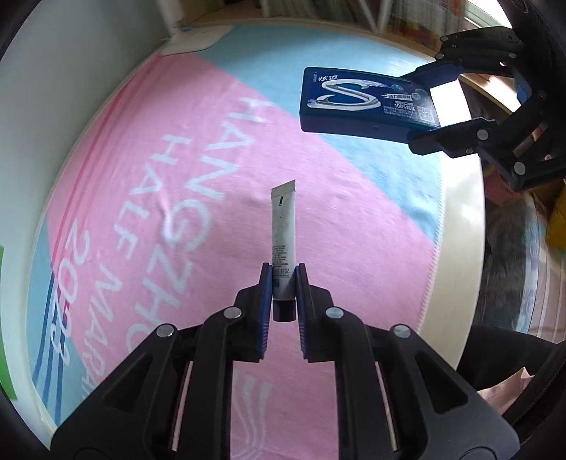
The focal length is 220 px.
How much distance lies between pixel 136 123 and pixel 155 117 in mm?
37

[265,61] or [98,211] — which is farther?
[265,61]

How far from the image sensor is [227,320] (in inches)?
2.76

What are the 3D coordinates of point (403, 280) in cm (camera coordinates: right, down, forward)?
(9.7, 4.8, 15.4)

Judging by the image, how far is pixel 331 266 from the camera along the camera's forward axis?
6.39 inches

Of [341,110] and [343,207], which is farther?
[343,207]

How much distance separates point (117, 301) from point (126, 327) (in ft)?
0.093

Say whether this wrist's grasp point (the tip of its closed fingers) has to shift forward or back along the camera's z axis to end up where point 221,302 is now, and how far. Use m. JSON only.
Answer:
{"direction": "forward", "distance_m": 0.028}

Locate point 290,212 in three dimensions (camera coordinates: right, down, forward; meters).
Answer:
(0.003, -0.004, 0.117)

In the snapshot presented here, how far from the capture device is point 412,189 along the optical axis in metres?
0.178

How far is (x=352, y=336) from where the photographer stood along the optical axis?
6.2cm

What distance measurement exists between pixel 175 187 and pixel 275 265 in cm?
14.3

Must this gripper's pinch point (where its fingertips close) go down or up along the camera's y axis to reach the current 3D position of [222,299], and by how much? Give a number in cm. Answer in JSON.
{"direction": "down", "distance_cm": 2.7}

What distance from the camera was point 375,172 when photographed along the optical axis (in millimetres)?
185

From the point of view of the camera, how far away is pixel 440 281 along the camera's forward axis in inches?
5.92

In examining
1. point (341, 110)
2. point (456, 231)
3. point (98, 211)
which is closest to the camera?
point (341, 110)

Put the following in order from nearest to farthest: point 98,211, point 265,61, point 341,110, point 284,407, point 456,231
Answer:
1. point 341,110
2. point 284,407
3. point 456,231
4. point 98,211
5. point 265,61

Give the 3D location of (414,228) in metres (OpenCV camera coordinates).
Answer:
(0.113, 0.007, 0.166)

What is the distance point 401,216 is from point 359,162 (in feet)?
0.204

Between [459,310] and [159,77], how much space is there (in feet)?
1.714

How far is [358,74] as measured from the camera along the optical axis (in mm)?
109

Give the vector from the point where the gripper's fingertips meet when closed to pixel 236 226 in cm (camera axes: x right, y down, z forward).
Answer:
(-3.9, -3.0, 4.7)

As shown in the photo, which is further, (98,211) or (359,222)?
(98,211)

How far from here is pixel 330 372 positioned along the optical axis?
136 millimetres

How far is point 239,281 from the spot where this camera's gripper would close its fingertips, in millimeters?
49

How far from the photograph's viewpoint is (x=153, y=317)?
156mm

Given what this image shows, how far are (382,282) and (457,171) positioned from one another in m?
0.158
